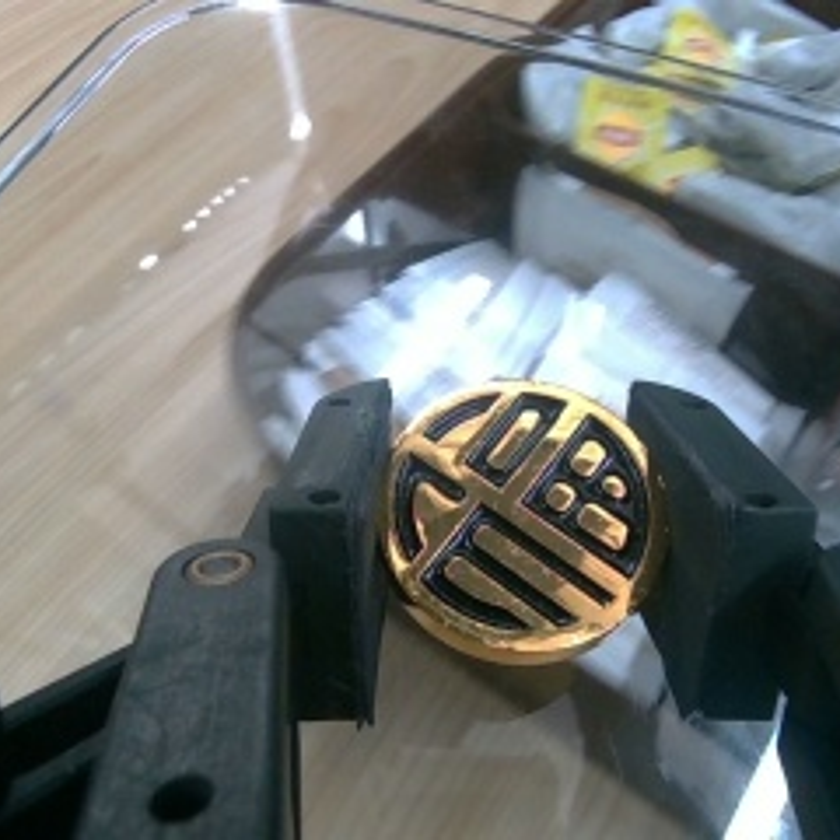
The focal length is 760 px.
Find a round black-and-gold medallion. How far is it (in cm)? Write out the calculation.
Pixel: (523, 512)
Edges: (523, 383), (523, 663)
Span in the image = 663 - 383 = 280 px
Actual span ≈ 3.7 cm
Depth = focal length * actual span / span in the image = 760 * 3.7 / 280 = 10.0 cm
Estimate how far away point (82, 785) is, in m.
0.06
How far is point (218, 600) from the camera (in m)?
0.07
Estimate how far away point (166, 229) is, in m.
0.27
